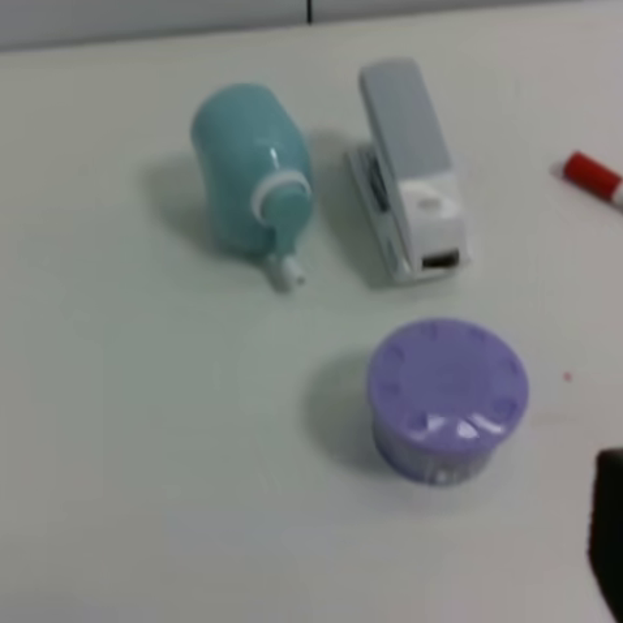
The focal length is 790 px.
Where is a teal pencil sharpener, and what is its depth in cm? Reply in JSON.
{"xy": [253, 162], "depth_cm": 43.6}
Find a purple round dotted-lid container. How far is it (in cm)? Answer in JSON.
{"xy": [447, 396], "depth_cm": 36.9}
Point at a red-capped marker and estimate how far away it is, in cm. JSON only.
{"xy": [617, 187], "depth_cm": 50.8}
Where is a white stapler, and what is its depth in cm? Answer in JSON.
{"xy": [413, 171], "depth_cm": 44.9}
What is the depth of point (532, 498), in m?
0.395
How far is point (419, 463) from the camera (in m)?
0.376
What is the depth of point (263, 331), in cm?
47.3
